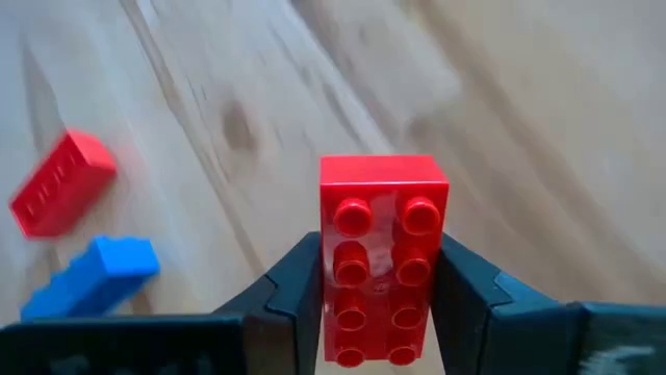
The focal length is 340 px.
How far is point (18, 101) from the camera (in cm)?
26.6
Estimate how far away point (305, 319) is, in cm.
7.5
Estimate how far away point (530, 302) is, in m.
0.06
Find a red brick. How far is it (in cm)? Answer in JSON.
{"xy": [382, 250], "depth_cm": 8.5}
